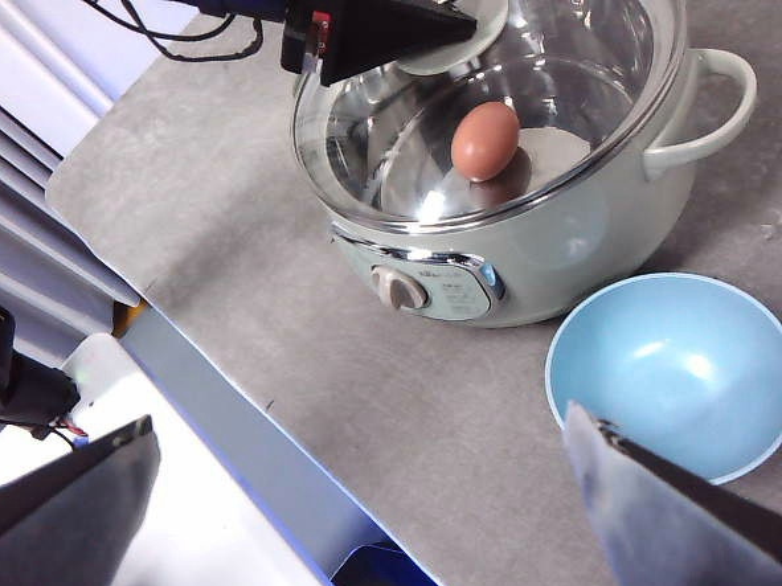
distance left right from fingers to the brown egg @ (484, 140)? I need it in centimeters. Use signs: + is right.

7.8

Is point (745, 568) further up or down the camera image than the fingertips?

down

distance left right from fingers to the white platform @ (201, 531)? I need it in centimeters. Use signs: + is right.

-12.6

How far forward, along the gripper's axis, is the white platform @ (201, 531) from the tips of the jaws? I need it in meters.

0.249

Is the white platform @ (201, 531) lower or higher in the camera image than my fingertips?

lower

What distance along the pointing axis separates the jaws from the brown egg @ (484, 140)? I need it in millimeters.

298

